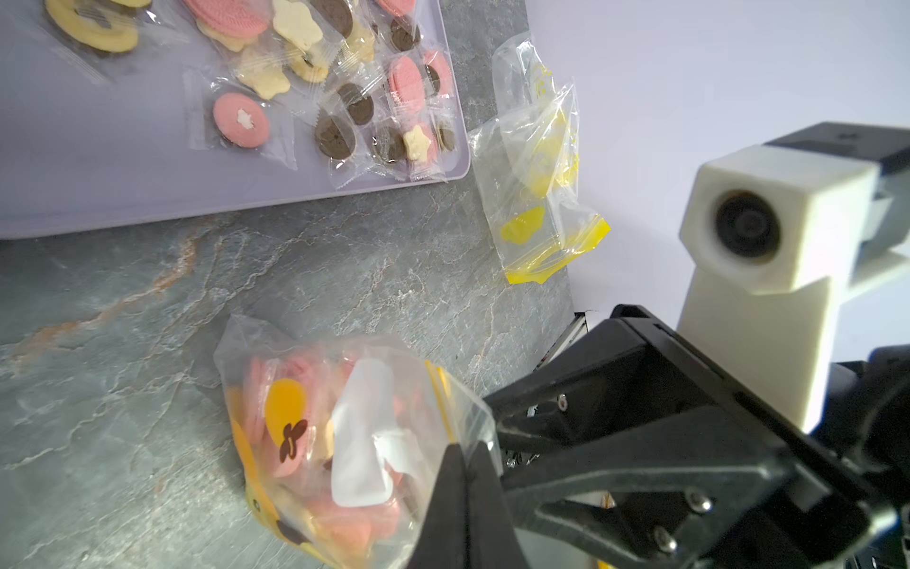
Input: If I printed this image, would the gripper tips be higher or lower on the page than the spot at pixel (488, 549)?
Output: Higher.
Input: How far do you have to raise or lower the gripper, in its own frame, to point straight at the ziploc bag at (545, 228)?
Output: 40mm down.
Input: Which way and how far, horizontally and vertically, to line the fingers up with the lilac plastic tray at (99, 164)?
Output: 178mm left, 64mm up.
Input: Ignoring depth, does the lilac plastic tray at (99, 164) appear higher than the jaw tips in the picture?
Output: Yes.
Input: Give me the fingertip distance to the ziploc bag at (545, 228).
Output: About 346mm.
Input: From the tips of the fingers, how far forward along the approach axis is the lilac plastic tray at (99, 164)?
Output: About 104mm.
